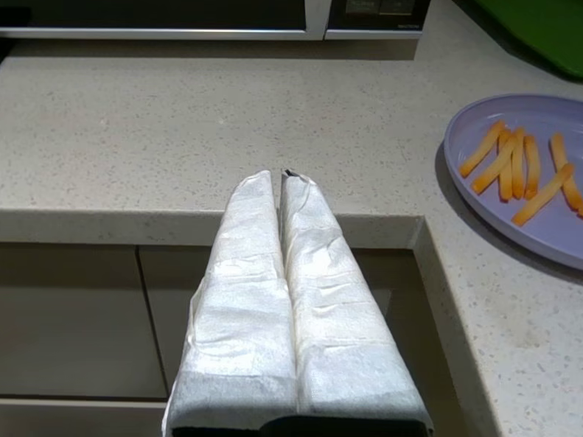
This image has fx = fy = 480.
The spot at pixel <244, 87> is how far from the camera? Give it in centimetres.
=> 46.6 cm
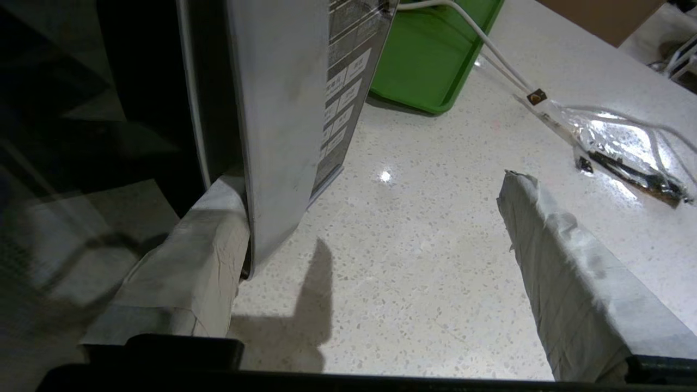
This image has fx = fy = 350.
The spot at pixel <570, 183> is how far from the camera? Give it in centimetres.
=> 38.6 cm
